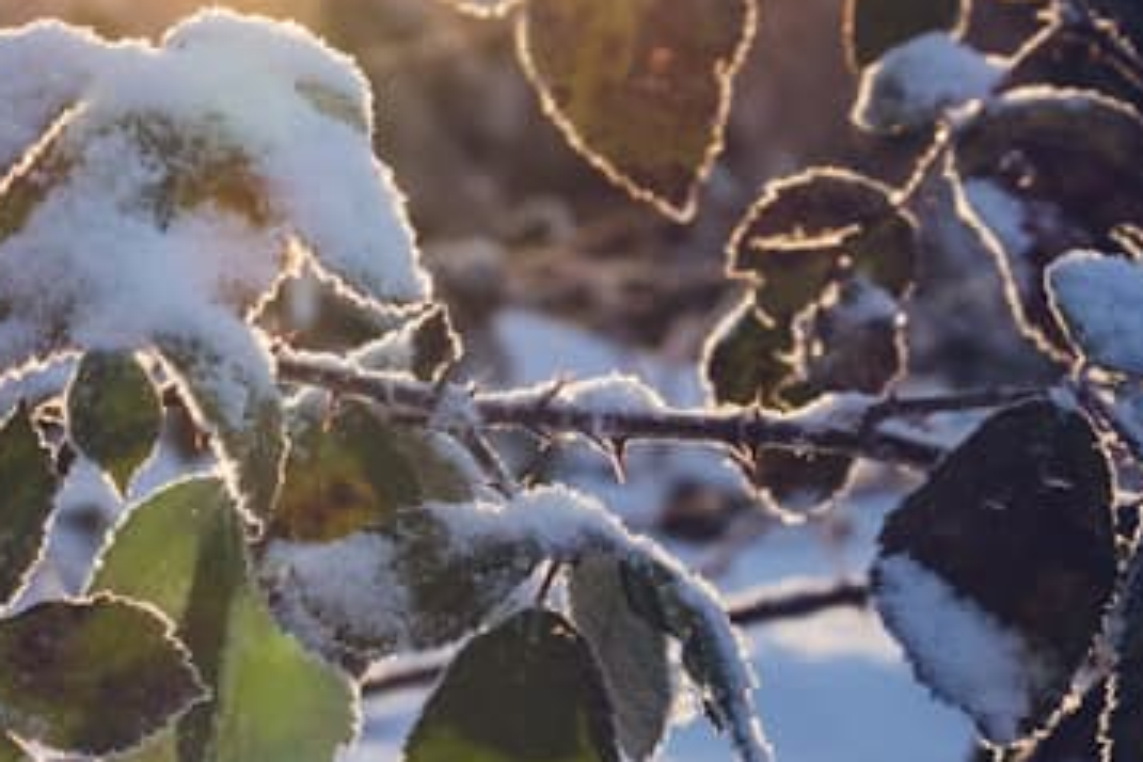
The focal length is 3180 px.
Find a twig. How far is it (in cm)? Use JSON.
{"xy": [609, 421], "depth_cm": 46.6}
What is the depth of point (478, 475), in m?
0.468
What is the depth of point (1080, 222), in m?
0.562
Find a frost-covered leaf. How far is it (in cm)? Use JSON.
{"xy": [1003, 568], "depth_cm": 43.8}
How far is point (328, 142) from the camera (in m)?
0.416
